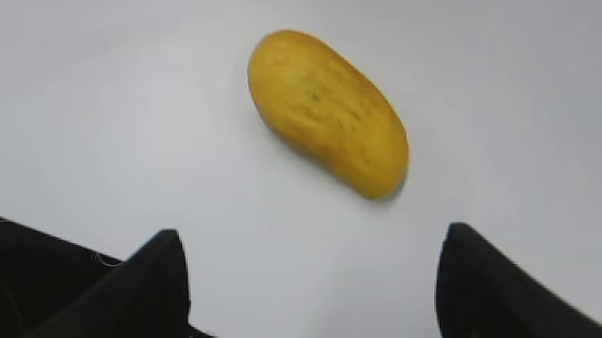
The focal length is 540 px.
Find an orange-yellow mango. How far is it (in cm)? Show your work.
Location: (328, 113)
Opposite edges: (253, 52), (406, 173)
Apparent span = sqrt((406 - 253)^2 + (173 - 52)^2) = 195 px
Physical span: about 11.2 cm
Distance = focal length * physical span / apparent span = 540 * 11.2 / 195 = 31.0 cm
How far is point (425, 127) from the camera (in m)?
0.349
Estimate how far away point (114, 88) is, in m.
0.339
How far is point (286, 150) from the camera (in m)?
0.342
